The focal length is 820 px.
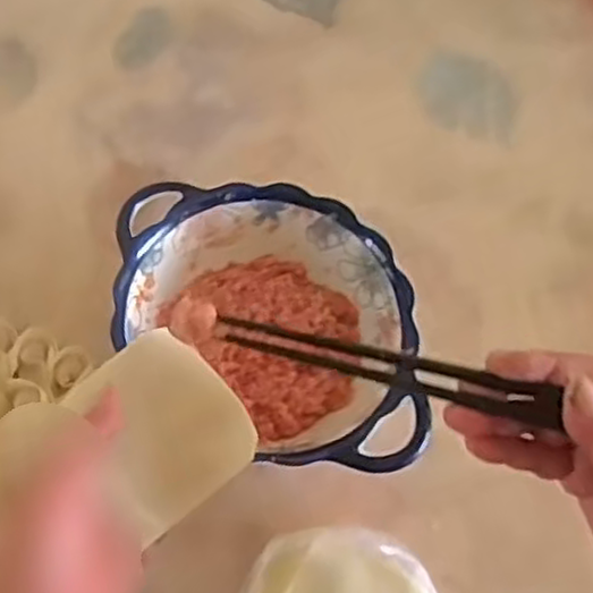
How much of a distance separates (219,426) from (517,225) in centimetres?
37.1

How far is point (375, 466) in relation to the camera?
0.516 metres

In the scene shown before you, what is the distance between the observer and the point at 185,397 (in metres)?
0.410

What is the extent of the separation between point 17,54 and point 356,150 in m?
0.311

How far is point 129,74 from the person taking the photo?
700mm

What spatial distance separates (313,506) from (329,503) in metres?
0.011

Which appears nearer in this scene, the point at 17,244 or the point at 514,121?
the point at 17,244

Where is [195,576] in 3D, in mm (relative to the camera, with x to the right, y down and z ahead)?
(-69, 188, 543)

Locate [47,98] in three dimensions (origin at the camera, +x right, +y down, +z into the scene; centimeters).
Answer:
(-21.3, -17.0, 67.6)

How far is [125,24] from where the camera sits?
0.743m

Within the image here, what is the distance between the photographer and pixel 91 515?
364 mm

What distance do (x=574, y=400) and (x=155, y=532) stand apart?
7.89 inches

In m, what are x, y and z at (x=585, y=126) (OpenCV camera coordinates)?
(0.233, -0.140, 0.734)

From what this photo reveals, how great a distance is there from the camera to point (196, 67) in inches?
28.28

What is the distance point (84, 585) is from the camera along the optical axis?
1.162ft

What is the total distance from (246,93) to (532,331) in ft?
1.007

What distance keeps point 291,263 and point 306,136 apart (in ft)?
0.489

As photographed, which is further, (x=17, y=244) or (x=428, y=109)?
(x=428, y=109)

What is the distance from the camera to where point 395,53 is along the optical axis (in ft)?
2.473

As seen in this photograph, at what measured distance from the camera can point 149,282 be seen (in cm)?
57.0
